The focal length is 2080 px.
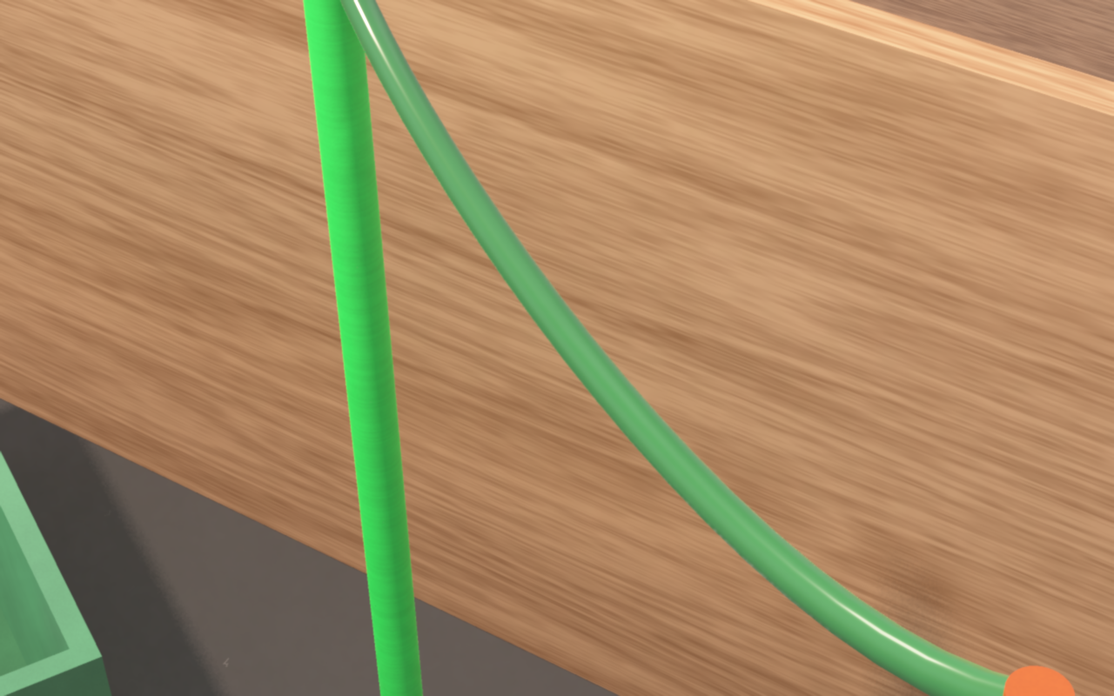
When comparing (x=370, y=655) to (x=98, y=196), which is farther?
(x=98, y=196)

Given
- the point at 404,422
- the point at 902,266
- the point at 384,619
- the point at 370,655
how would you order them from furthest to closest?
the point at 404,422
the point at 370,655
the point at 902,266
the point at 384,619

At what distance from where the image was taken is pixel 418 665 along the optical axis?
2.676ft

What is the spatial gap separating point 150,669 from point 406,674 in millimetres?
194

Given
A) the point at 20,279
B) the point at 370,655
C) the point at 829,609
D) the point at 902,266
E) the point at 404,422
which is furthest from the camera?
the point at 20,279

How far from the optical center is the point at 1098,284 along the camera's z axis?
79.9 centimetres

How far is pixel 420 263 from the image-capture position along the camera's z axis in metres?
1.016

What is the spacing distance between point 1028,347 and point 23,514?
0.402 metres

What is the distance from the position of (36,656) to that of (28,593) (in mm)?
79

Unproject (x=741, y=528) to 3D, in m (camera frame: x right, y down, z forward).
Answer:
(0.041, 0.040, 0.461)

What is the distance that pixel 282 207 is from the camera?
3.445 feet

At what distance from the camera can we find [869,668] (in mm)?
1013

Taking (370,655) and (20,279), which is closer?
(370,655)

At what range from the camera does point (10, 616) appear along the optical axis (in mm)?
946

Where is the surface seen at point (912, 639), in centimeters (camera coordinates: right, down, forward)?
(7.0, 5.7, 40.9)

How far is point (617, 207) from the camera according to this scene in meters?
0.918

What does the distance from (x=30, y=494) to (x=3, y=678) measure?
1.028ft

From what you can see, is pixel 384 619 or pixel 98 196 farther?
pixel 98 196

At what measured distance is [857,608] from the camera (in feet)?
1.397

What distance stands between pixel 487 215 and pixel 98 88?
577 mm

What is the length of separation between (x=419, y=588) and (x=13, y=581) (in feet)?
1.184

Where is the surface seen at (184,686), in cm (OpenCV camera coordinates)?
(-17.0, 15.5, 94.8)

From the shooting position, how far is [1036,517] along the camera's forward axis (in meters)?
0.891
